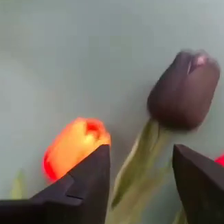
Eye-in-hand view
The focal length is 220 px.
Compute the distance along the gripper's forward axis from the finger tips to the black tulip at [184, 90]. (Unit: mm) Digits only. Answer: 7
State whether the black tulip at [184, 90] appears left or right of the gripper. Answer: right
